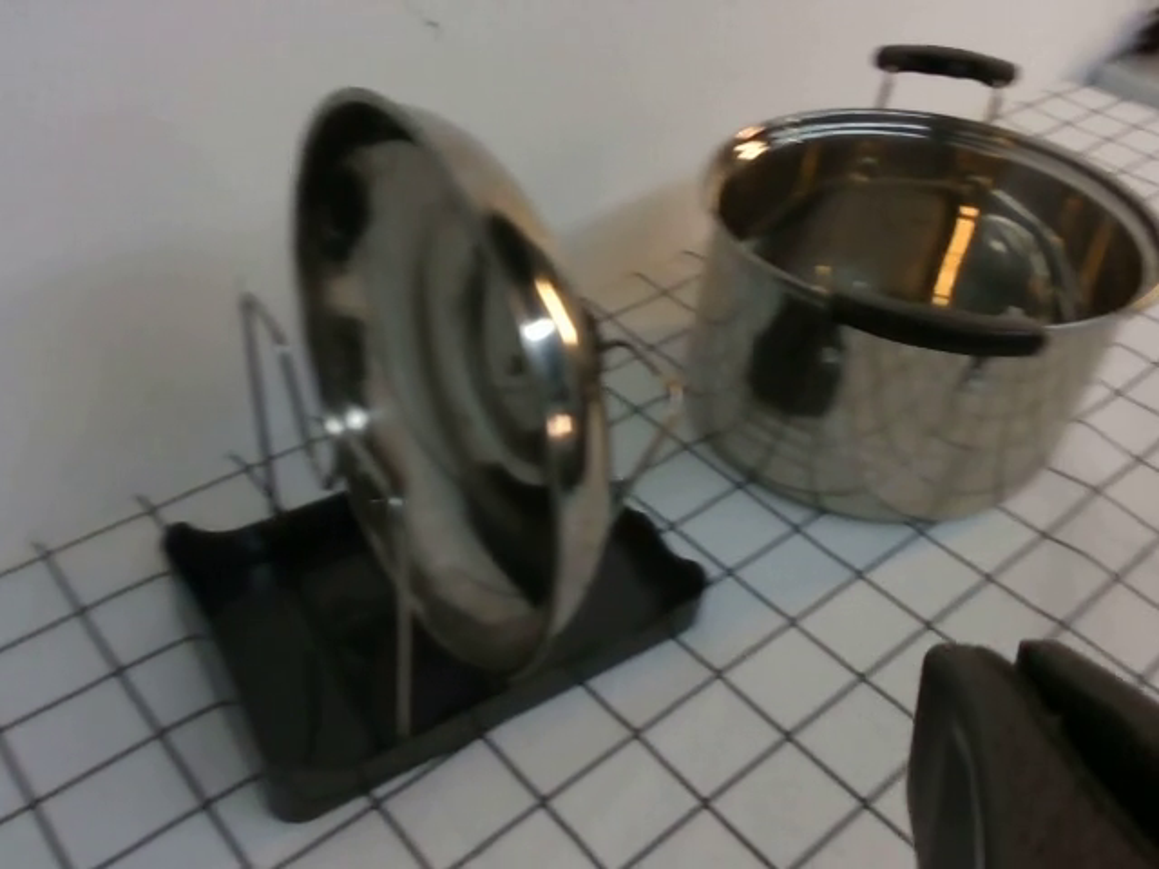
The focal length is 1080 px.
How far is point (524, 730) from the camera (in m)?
0.448
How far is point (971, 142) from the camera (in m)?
0.637
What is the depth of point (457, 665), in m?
0.459
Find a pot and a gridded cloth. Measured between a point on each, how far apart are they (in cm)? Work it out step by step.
Pot: at (875, 324), depth ~ 47.1 cm
Gridded cloth: at (747, 743), depth ~ 44.8 cm
Difference in the image plane ~ 18.5 cm
Depth difference = 47.1 - 44.8 = 2.3 cm
Straight-line distance = sqrt(difference in the image plane**2 + depth difference**2) = sqrt(18.5**2 + 2.3**2) = 18.6 cm
